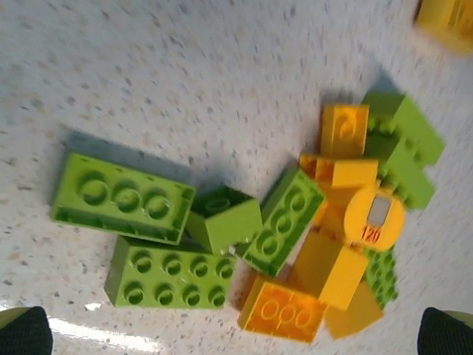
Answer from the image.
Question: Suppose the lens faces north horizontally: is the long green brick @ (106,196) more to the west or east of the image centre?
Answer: west

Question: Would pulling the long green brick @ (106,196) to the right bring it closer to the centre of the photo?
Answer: yes

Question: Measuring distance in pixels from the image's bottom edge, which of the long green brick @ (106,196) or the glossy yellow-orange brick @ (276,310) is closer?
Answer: the glossy yellow-orange brick

